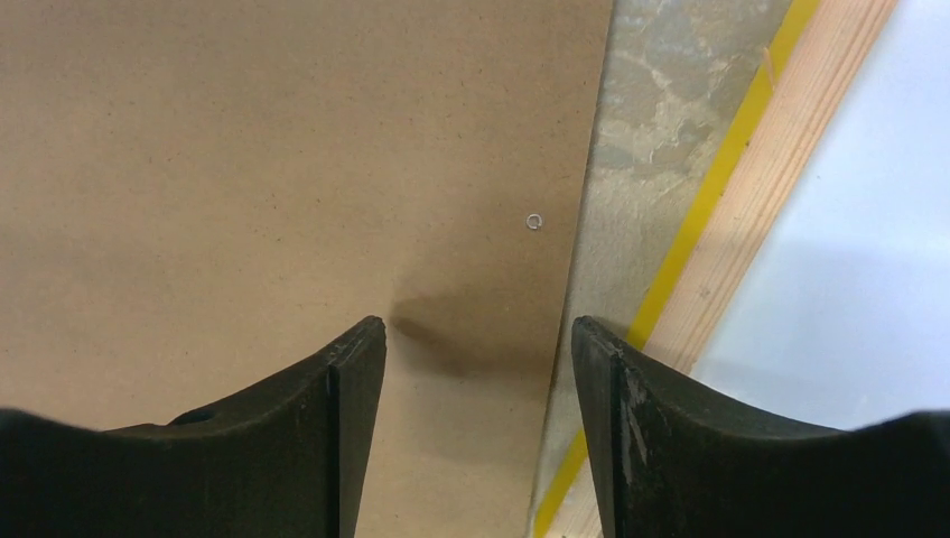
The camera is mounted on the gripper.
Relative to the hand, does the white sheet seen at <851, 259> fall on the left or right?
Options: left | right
right
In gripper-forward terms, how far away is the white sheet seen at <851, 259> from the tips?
0.6cm
